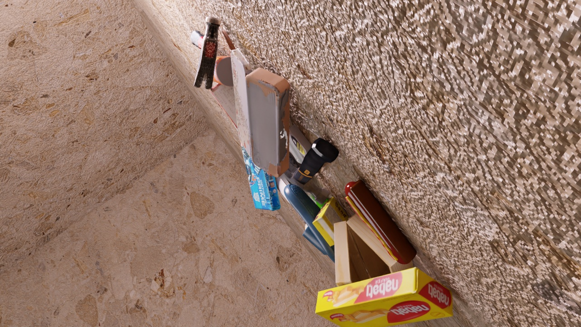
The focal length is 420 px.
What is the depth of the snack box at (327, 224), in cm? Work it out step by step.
Edges: (332, 196), (330, 246)
True size ≈ 10.4 cm
Apparent size = √((332 - 330)² + (246 - 196)²) = 50 px
Distance = focal length × true size / apparent size = 420 × 10.4 / 50 = 87.4 cm
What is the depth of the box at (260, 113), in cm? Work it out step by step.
Edges: (231, 50), (277, 176)
True size ≈ 24.8 cm
Apparent size = √((277 - 231)² + (176 - 50)²) = 134 px
Distance = focal length × true size / apparent size = 420 × 24.8 / 134 = 77.7 cm
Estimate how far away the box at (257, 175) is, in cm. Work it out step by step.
Edges: (244, 147), (257, 208)
True size ≈ 18.2 cm
Apparent size = √((257 - 244)² + (208 - 147)²) = 62 px
Distance = focal length × true size / apparent size = 420 × 18.2 / 62 = 123.3 cm
